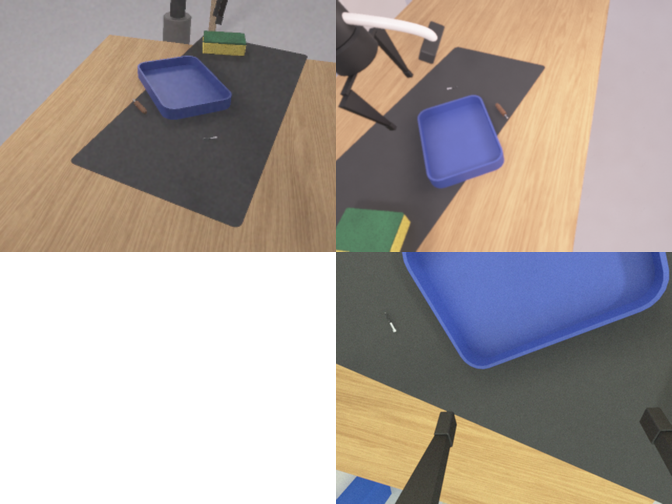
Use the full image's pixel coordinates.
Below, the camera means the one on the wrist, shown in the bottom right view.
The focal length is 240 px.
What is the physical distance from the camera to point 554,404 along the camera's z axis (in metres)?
0.312

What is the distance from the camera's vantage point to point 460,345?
27.8cm

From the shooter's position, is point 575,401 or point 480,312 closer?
point 480,312

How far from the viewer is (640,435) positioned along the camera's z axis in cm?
30.7

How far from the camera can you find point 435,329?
11.67 inches

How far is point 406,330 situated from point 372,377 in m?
0.110

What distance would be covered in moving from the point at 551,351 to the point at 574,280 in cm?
7.9

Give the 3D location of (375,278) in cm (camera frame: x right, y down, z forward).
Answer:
(-15.0, -11.7, 28.0)

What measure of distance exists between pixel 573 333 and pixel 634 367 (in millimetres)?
87

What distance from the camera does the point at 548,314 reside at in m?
0.253

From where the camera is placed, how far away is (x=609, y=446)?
1.074 ft

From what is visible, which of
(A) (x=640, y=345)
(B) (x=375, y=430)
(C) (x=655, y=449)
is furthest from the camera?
(B) (x=375, y=430)

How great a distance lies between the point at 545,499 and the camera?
417 millimetres

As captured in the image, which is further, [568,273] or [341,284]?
[341,284]

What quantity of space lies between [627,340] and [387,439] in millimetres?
416

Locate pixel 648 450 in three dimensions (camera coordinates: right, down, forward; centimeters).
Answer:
(19.1, 9.6, 31.6)

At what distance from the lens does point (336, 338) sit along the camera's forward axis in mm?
340
